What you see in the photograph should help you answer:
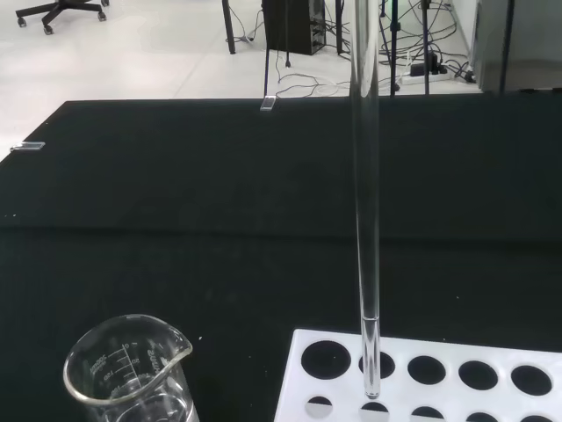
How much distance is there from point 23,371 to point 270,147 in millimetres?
397

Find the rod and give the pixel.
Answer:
[365, 194]

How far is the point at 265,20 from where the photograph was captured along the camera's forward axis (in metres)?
2.806

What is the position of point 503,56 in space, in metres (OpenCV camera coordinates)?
(0.819, -0.578, 2.017)

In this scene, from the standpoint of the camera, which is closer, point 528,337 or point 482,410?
point 482,410

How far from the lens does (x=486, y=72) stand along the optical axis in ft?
7.024

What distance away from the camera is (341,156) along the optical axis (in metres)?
0.683

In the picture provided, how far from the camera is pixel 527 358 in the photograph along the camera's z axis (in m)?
0.318

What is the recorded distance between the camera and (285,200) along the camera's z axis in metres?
0.615

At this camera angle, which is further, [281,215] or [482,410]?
[281,215]

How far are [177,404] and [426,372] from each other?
0.164 m

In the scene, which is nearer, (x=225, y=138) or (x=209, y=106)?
(x=225, y=138)

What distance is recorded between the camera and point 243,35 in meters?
3.130

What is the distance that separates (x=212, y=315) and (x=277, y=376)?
0.299 feet

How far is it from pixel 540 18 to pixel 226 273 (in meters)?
1.862

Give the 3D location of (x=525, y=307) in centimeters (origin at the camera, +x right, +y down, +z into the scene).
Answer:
(20.7, 8.2, 46.3)

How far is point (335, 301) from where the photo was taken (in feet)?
1.591

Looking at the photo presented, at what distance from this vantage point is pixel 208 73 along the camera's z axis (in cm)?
278.5

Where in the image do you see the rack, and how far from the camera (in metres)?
[439, 391], 0.304 metres
